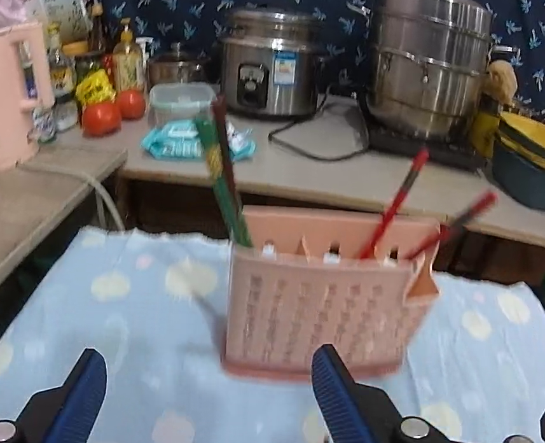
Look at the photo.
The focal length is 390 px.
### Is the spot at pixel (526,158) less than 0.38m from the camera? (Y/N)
N

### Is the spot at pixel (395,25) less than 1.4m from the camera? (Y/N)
Y

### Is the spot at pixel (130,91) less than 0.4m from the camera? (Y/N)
N

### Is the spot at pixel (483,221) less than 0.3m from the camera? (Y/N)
N

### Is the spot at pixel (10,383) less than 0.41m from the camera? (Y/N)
Y

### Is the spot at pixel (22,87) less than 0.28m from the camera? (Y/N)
N

